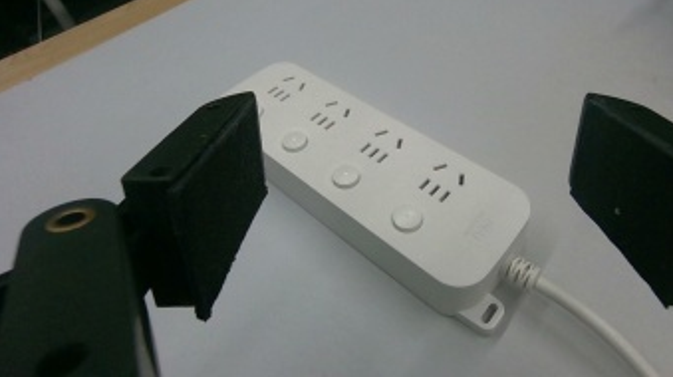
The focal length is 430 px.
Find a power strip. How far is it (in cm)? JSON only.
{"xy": [425, 213], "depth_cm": 21.4}
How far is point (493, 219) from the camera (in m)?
0.209
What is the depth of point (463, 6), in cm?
41.0
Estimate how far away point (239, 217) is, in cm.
9.2
